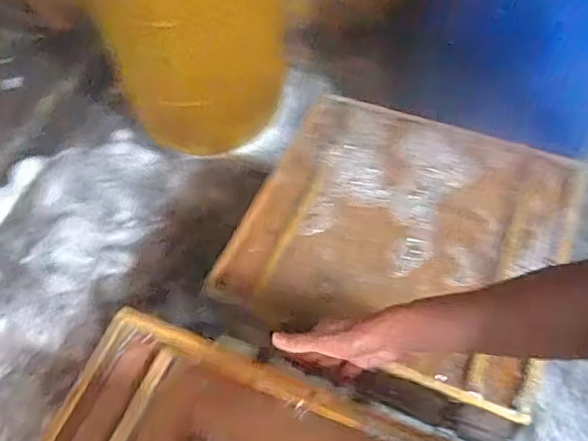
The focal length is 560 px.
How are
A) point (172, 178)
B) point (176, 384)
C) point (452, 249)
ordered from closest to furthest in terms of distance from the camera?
point (176, 384) → point (452, 249) → point (172, 178)

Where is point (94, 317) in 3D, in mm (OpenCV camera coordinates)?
(-598, 292, 1642)

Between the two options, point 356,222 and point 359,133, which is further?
point 359,133

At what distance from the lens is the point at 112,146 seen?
2.133 m

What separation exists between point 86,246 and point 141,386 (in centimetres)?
134.6

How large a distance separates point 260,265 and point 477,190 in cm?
44.6

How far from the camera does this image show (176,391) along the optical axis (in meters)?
0.692

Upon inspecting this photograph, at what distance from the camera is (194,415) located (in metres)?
0.682

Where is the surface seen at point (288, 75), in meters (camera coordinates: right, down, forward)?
(-0.026, -0.638, 2.461)

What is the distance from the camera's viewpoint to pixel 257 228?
1.078 m

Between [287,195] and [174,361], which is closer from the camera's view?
[174,361]

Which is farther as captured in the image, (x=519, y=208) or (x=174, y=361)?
(x=519, y=208)

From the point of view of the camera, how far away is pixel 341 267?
1010 millimetres

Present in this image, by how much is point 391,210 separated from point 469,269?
0.183 meters

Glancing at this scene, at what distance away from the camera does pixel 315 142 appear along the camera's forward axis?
1193mm

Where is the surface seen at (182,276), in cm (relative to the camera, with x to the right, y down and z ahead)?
(-35.8, 17.9, 177.5)

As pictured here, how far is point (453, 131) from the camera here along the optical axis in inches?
47.75

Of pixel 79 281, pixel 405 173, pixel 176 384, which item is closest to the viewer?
pixel 176 384

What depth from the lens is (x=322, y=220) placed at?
3.529 feet

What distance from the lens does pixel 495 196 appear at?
110.7 centimetres

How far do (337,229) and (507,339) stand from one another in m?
0.513

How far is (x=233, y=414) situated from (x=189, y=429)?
0.057 meters

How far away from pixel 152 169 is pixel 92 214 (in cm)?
28.4
